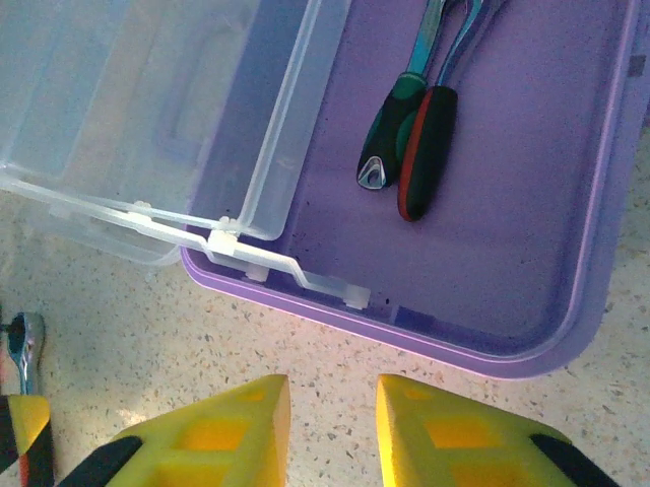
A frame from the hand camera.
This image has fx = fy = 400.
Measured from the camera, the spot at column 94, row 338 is 0.290 m away.
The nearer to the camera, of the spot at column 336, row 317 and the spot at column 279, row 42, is the spot at column 336, row 317.
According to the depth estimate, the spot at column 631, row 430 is 0.146 m from the camera.
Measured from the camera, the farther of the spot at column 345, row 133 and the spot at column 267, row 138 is the spot at column 345, row 133.
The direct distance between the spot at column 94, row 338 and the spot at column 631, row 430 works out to 0.318 m.
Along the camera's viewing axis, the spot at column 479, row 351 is 0.112 m out.
